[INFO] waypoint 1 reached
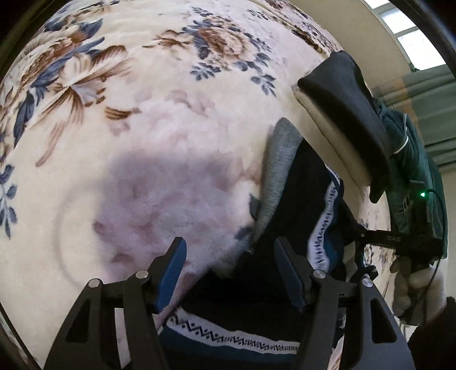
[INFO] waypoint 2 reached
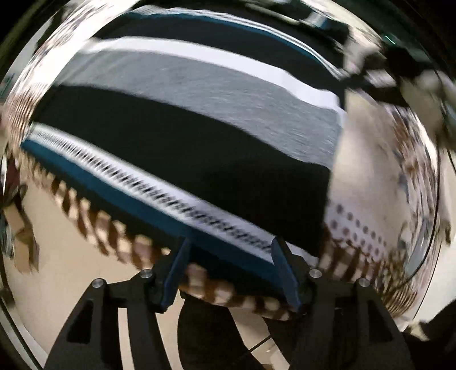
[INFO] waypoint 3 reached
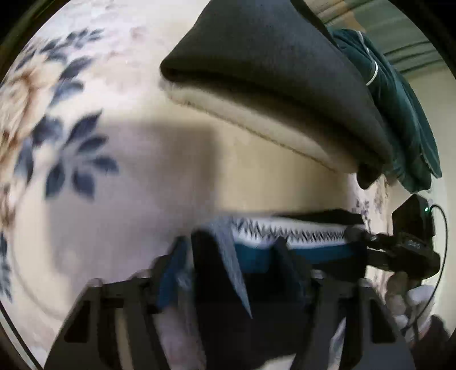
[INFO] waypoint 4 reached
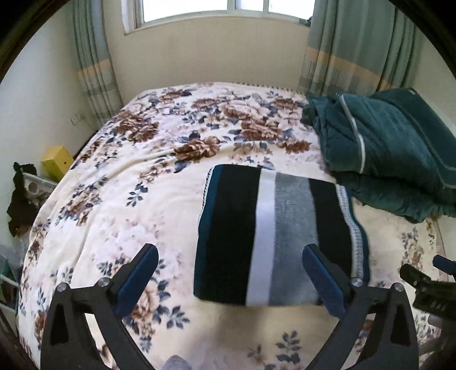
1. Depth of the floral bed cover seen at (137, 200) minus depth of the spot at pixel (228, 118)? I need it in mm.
About -198 mm
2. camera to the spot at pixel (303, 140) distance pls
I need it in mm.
About 560 mm
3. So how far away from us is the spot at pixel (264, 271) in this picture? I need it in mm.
About 211 mm
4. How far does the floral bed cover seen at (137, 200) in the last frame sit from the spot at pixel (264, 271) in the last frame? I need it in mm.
About 367 mm
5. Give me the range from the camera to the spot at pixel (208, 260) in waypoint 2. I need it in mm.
About 151 mm
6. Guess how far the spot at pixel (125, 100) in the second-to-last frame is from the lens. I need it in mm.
About 88 mm
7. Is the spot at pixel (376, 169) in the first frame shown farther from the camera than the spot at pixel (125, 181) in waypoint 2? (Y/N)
Y
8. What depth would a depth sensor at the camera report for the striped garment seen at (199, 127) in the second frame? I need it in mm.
About 165 mm
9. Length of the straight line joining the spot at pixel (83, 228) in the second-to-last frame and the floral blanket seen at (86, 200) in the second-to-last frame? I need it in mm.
About 16 mm
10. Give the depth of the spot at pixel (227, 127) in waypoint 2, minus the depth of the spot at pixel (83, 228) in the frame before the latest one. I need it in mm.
99 mm
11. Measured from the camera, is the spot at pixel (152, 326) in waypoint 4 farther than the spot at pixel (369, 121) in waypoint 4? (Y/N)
N
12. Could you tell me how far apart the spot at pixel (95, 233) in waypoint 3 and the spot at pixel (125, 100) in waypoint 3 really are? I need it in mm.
About 84 mm
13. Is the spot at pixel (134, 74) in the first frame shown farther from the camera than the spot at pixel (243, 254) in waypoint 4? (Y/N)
N
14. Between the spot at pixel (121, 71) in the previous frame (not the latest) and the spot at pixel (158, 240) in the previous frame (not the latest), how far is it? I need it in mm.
About 121 mm
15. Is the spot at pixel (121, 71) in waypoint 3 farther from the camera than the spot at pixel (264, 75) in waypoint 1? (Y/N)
N
